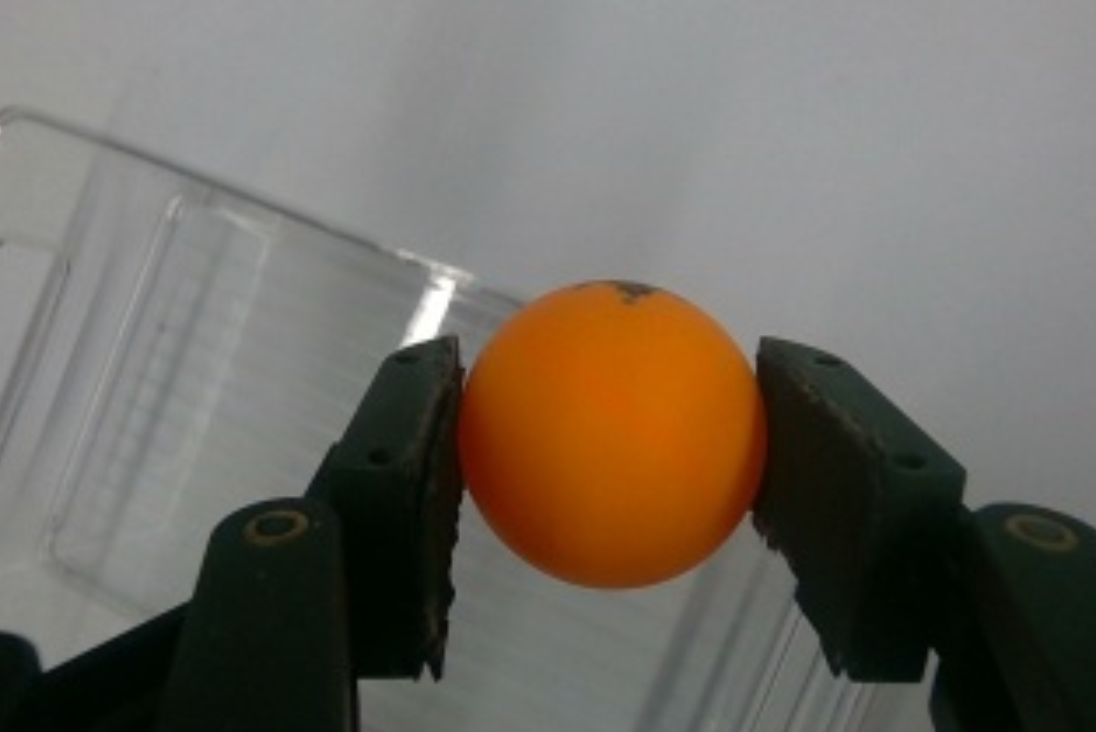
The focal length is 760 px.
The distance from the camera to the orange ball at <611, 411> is 0.077 m.
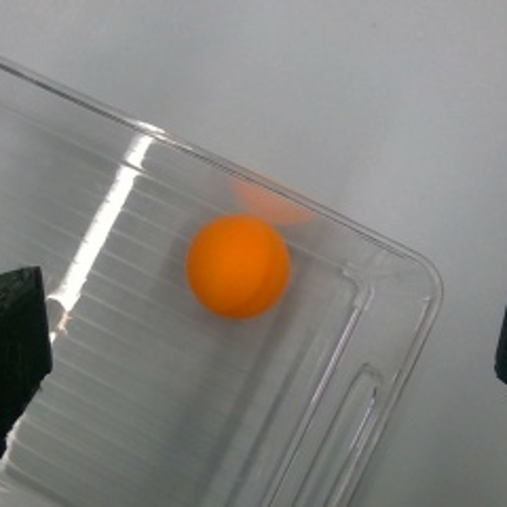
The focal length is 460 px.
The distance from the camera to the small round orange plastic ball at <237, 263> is 0.167 m.
